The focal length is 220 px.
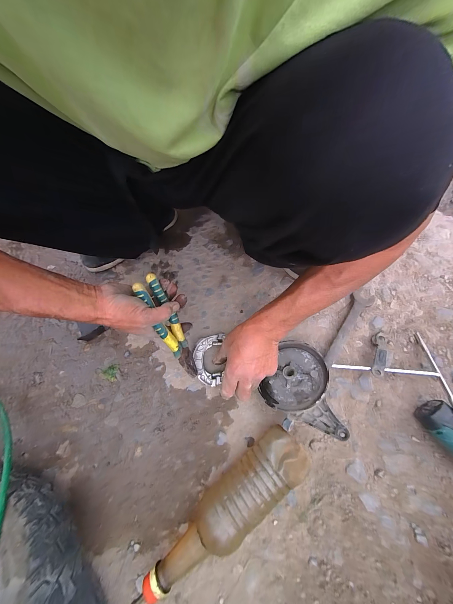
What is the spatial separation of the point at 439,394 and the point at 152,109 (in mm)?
610

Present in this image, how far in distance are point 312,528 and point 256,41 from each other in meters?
0.585

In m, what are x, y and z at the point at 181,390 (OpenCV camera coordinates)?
(-0.088, 0.175, 0.438)

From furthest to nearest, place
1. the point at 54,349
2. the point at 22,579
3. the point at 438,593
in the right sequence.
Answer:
1. the point at 54,349
2. the point at 438,593
3. the point at 22,579

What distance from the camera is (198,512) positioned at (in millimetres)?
326

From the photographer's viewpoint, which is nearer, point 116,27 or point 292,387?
point 116,27

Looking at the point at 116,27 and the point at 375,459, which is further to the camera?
the point at 375,459

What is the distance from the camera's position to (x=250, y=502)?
0.313 metres

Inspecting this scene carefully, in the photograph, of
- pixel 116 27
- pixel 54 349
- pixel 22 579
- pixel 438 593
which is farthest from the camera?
pixel 54 349

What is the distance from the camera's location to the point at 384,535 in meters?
0.346

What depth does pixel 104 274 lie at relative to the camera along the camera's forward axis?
1.800 feet

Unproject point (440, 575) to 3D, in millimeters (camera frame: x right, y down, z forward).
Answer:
(319, 408, 332)

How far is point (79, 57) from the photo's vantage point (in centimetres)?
14.4

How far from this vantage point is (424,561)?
336mm

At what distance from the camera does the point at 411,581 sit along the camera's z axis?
33.0cm

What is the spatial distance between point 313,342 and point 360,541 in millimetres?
312

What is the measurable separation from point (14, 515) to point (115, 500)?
0.458 feet

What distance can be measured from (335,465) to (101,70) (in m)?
0.572

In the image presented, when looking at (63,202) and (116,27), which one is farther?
(63,202)

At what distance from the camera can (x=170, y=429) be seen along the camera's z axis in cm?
41.8

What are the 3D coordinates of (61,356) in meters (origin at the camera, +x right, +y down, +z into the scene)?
(-0.357, 0.117, 0.481)

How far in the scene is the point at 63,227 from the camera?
0.425m

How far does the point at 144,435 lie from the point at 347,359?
0.419m
